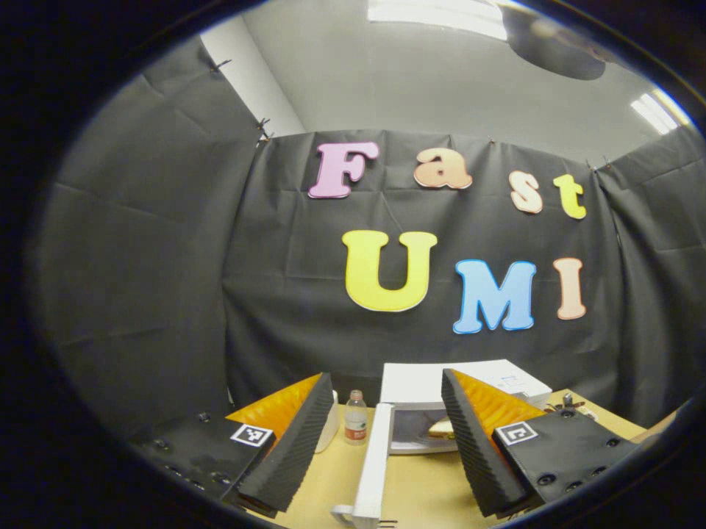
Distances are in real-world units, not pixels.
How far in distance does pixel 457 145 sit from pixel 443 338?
1006 mm

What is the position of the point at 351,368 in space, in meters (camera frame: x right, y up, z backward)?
(-0.015, -0.428, -0.780)

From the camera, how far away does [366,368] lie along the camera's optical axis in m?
0.78

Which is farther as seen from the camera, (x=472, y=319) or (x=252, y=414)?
(x=472, y=319)

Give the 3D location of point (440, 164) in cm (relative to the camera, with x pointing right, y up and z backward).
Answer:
(37.8, 51.5, -91.7)

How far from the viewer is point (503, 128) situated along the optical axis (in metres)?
1.70

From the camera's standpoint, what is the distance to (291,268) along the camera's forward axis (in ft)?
2.89

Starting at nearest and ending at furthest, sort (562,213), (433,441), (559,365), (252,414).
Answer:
(252,414) → (433,441) → (559,365) → (562,213)

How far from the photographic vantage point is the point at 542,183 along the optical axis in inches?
31.45

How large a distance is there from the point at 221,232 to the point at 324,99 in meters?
2.11

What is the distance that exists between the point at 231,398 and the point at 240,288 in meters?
0.59

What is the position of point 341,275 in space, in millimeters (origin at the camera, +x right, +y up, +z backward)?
(-43, -48, -867)

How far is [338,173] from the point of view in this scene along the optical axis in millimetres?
965

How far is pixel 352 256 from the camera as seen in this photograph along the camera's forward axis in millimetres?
879

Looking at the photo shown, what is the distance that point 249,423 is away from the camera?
0.254ft

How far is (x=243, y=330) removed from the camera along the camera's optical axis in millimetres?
827

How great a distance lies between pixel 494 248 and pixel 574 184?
2.403 feet

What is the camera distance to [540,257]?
30.38 inches

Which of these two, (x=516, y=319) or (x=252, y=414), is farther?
(x=516, y=319)

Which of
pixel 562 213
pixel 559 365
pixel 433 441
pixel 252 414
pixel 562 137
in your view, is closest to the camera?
pixel 252 414

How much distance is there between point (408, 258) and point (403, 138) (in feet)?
2.25

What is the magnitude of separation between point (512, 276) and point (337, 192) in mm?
828

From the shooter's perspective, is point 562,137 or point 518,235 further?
point 562,137
